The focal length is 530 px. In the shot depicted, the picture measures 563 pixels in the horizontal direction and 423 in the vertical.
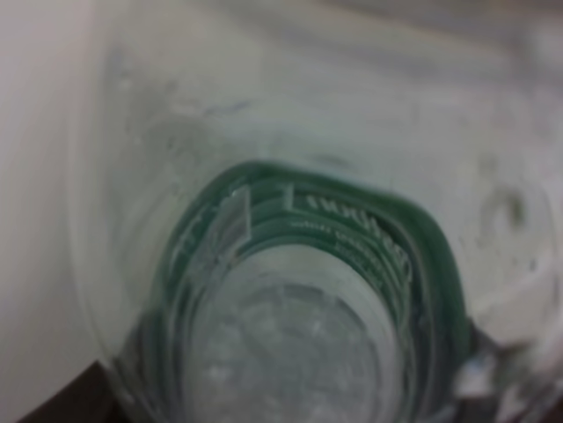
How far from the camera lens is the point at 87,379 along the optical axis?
9.0 centimetres

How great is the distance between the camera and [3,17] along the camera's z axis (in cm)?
20.2

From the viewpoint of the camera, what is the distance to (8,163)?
18.5cm

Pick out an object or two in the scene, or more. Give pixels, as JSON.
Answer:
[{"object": "label", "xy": [422, 242]}, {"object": "bottle", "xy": [291, 290]}]

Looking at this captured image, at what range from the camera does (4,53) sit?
0.654ft

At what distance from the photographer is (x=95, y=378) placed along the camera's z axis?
0.093m
